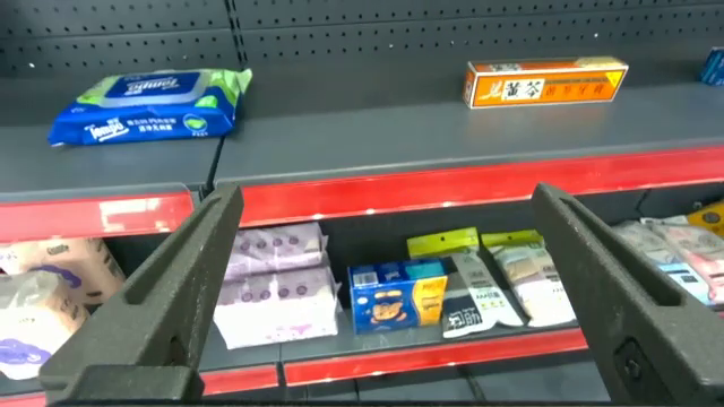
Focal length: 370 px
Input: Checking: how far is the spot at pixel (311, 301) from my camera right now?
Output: 65.2 centimetres
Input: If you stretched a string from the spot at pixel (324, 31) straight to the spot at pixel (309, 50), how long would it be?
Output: 3.7 centimetres
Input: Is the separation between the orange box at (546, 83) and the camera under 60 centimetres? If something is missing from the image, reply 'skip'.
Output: Yes
